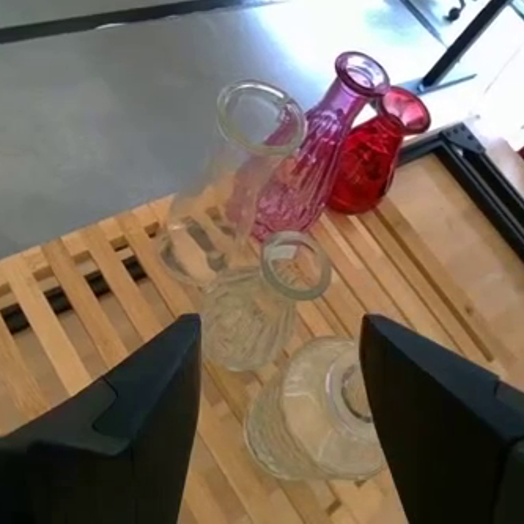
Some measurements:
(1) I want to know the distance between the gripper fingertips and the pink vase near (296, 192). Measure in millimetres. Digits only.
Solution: 261
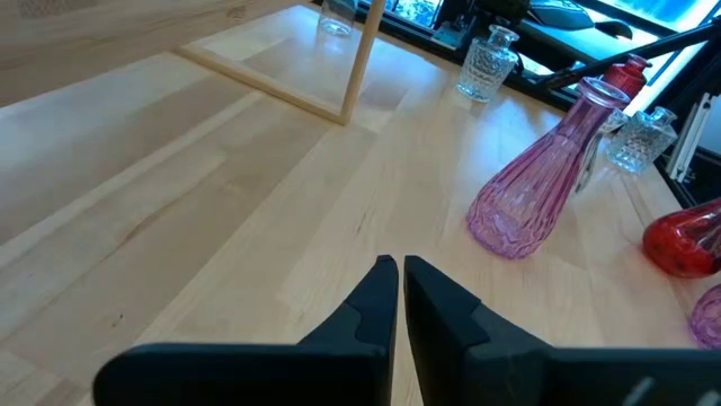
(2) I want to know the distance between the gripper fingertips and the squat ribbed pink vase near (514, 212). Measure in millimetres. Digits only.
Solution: 221
